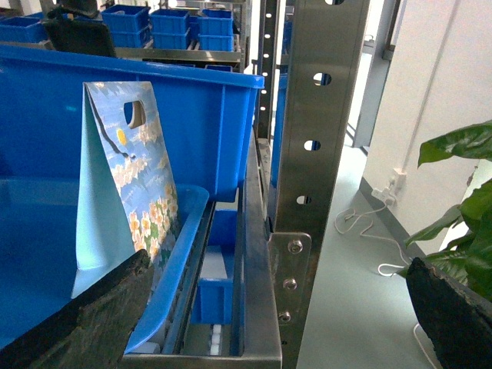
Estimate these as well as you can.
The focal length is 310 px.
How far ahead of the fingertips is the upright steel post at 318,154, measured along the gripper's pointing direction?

About 0.147 metres.

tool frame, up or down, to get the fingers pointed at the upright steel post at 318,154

Down.

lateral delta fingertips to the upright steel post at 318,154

0.040 metres to the right.

